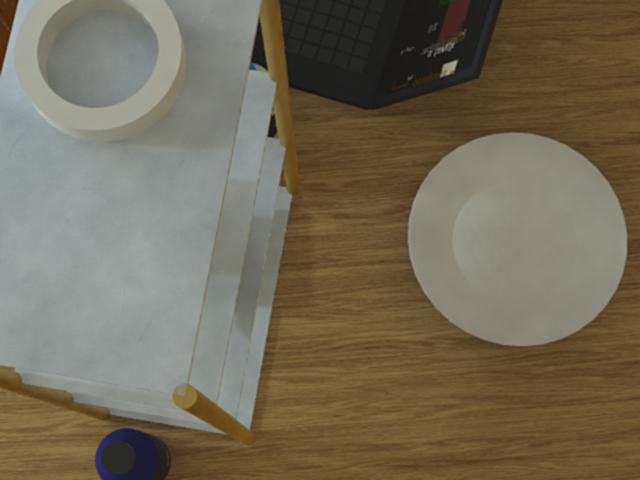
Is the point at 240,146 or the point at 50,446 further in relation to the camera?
the point at 50,446

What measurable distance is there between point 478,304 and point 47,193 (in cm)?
61.8

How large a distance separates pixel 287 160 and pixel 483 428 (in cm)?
35.4

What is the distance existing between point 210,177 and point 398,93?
1.746ft

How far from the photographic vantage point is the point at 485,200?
124.7 cm

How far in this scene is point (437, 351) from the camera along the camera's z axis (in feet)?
3.987

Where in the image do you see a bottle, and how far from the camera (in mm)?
(132, 456), 1048 mm

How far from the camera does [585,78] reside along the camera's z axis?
1.281m

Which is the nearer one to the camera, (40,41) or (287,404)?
(40,41)

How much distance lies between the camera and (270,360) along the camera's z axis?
121.5cm

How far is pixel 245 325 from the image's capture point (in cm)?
104.2

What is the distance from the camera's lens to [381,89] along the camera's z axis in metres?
1.248

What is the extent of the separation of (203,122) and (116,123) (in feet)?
0.186

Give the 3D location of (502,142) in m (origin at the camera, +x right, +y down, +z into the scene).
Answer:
(0.201, -0.107, 1.244)

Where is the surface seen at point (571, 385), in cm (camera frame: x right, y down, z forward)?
(26.8, 15.5, 120.6)

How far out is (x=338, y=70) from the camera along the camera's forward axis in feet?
4.180

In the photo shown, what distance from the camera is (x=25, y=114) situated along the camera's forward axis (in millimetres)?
723

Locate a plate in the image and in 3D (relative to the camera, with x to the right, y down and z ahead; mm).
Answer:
(517, 239), at (216, -1, 1237)

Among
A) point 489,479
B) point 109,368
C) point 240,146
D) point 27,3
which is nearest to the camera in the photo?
point 109,368
